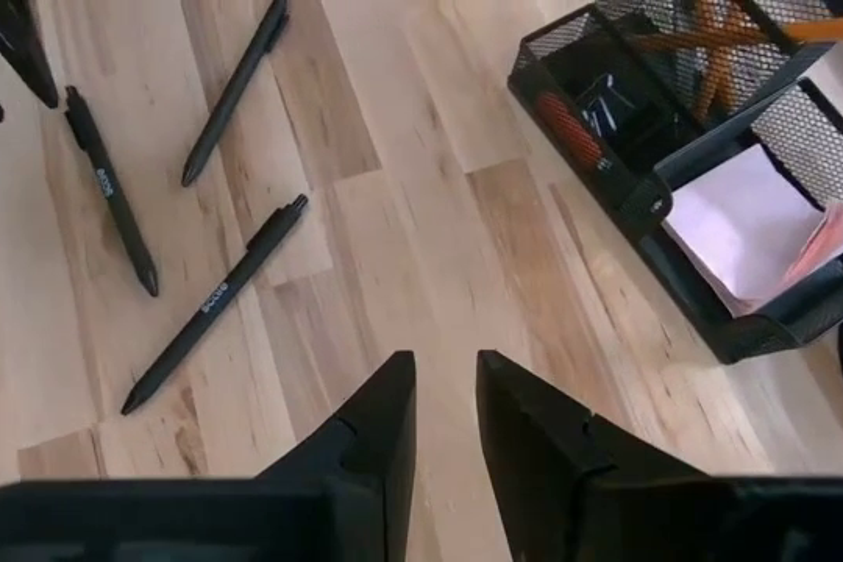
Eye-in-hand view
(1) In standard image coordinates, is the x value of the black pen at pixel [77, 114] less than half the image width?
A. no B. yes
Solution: B
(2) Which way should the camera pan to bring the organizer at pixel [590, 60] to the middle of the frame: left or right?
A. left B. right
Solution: B
